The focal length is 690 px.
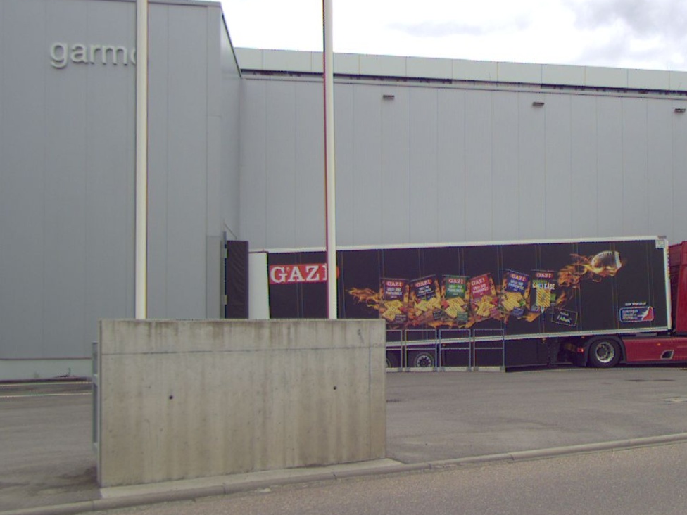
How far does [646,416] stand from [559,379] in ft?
21.2

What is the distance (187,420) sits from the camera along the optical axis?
6.19 meters

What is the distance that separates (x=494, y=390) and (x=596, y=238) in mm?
9788

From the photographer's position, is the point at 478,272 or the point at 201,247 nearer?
the point at 201,247

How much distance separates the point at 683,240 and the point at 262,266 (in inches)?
512

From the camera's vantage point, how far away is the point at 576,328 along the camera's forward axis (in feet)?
67.3

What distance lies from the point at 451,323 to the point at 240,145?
9616mm

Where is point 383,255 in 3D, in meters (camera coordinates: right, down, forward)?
(1.22, -0.04, 20.44)

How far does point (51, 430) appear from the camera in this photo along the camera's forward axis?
892 cm

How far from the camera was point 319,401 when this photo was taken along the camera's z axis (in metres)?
6.74

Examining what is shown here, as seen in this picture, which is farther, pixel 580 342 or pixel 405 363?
pixel 580 342

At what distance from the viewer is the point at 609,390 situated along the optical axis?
12694mm

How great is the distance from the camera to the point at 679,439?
7727mm

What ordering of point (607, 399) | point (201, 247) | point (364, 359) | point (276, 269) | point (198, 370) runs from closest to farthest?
1. point (198, 370)
2. point (364, 359)
3. point (607, 399)
4. point (201, 247)
5. point (276, 269)

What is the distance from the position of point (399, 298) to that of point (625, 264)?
7155mm

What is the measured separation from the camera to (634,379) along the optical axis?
14.9 m

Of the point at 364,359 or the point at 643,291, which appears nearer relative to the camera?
the point at 364,359

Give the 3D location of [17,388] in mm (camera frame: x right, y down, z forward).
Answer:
(-6641, 2605, 14925)

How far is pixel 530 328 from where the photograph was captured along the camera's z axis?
2049 cm

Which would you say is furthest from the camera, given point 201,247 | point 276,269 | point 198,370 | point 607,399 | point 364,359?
point 276,269

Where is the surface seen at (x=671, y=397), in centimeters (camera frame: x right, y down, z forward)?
(559, 228, 1116)

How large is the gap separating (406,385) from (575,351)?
351 inches

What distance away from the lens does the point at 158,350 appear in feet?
20.3
